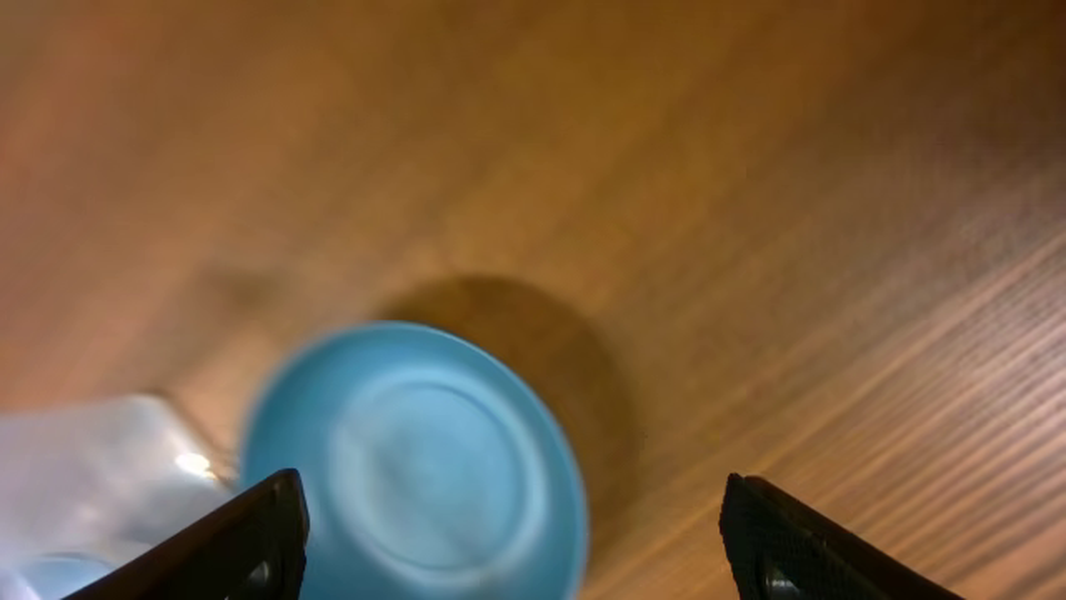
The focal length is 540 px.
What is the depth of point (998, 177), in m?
0.258
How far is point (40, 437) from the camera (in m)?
0.388
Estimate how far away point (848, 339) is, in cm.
27.6
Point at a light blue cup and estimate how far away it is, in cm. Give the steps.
Position in the image: (420, 439)
Edge pixels: (242, 460), (573, 460)
Apparent size = 573 - 242 = 331 px
Physical size ≈ 18.8 cm
Distance from the camera = focal length × physical size / apparent size = 540 × 18.8 / 331 = 30.7 cm
